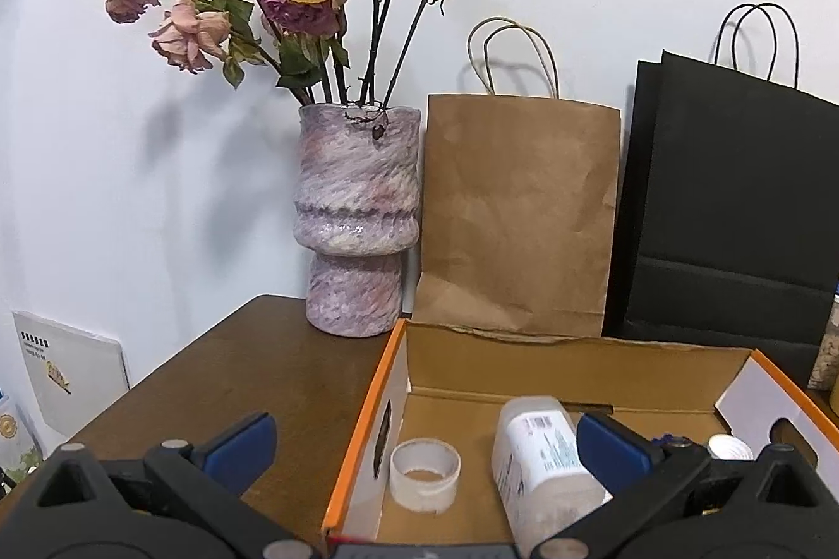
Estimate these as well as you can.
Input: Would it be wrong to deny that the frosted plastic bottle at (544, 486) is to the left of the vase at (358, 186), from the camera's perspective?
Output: no
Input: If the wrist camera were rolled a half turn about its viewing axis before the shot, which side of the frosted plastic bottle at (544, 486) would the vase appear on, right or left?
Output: right
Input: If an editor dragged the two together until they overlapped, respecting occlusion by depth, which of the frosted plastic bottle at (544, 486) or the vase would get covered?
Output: the vase
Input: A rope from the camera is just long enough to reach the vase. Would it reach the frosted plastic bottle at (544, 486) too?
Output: yes
